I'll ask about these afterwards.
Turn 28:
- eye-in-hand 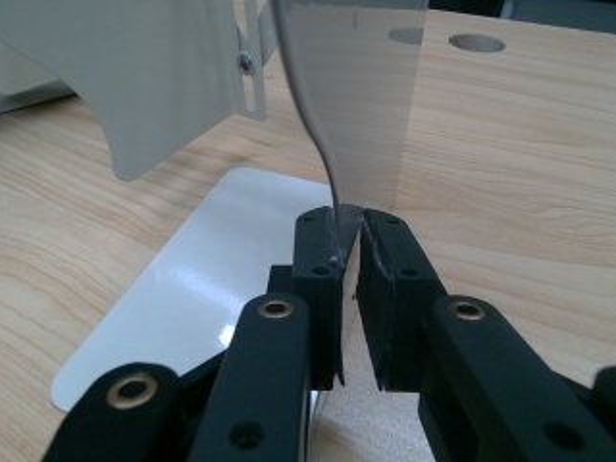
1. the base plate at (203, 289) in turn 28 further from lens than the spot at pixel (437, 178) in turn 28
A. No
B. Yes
A
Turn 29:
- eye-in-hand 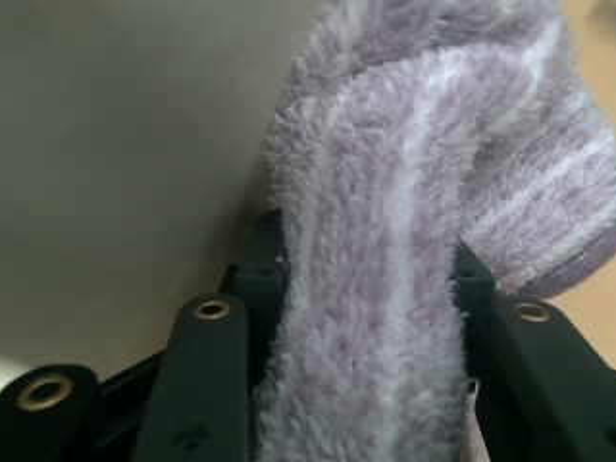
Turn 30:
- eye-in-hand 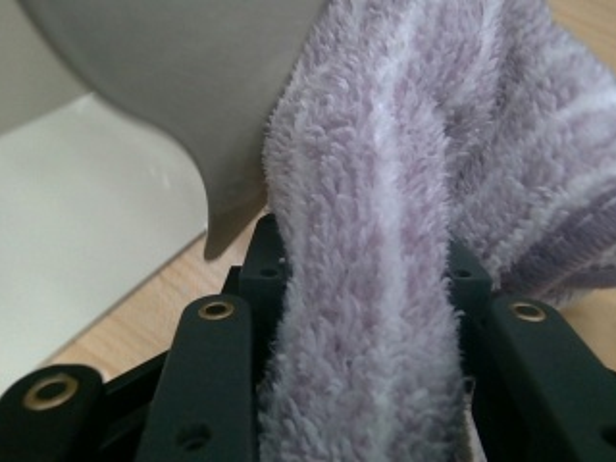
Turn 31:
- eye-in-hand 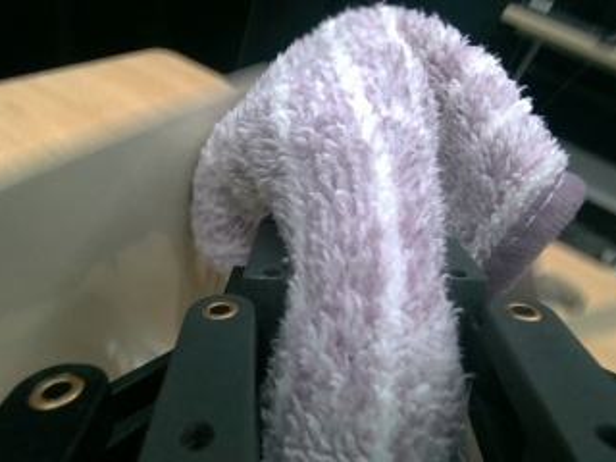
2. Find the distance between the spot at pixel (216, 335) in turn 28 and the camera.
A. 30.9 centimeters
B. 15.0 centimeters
B
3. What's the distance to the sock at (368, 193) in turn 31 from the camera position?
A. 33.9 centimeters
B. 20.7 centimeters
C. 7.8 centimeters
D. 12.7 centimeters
C
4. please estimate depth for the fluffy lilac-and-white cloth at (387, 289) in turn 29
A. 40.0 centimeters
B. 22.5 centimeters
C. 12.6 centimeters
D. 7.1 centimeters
D
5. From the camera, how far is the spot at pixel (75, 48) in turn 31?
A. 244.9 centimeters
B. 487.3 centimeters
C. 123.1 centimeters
C
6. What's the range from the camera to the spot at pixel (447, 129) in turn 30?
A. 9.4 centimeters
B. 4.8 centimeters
A
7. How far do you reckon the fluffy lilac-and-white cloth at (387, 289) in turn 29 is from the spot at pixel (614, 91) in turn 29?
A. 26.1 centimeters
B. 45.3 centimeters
A
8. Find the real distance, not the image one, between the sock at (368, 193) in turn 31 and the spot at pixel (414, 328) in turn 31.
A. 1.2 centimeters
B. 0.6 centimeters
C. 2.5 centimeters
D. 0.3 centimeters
C
